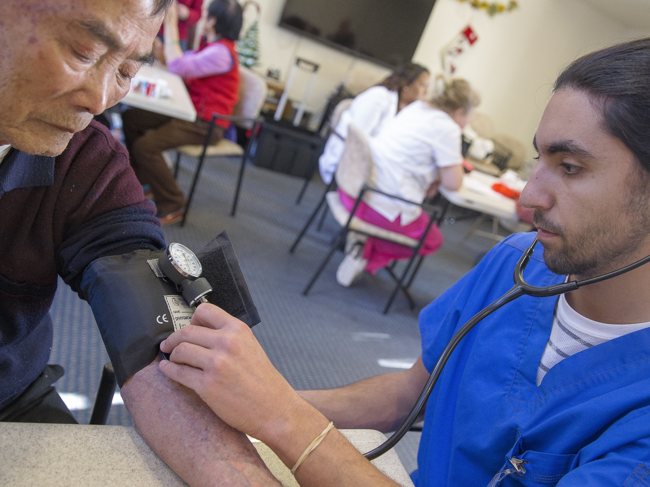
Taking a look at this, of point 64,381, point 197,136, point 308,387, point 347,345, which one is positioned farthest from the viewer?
point 197,136

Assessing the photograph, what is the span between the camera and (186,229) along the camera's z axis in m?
2.92

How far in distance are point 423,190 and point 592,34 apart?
213 inches

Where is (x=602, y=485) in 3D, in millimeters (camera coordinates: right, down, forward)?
(317, 277, 600)

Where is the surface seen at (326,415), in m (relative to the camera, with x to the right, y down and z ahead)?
(0.00, 0.31, 0.95)

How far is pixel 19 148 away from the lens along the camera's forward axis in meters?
0.66

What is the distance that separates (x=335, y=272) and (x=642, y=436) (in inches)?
101

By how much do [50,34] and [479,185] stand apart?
289 cm

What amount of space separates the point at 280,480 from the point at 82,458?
0.76ft

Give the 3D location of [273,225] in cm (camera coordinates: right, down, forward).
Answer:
(-33, -12, 346)

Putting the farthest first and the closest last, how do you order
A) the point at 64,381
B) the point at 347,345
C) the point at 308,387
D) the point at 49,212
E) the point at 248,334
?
the point at 347,345 → the point at 308,387 → the point at 64,381 → the point at 49,212 → the point at 248,334

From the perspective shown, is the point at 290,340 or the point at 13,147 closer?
the point at 13,147

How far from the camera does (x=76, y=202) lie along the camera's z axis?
31.2 inches

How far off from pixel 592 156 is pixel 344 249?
8.51 feet

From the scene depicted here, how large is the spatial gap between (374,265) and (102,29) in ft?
8.20

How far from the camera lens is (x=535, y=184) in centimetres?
82

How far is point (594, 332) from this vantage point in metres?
0.81

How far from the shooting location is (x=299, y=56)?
18.4 feet

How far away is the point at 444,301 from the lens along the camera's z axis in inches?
42.3

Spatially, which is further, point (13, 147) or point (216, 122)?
point (216, 122)

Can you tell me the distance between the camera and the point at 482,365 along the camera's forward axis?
90 cm

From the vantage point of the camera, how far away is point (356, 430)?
31.2 inches

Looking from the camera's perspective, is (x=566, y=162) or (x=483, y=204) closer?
(x=566, y=162)
